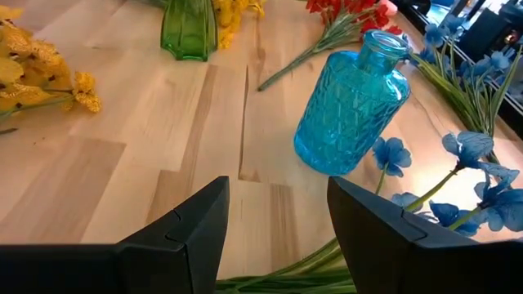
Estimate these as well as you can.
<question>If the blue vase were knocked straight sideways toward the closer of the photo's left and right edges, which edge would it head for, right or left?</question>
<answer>Right</answer>
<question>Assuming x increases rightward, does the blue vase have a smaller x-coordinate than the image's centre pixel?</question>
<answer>No</answer>
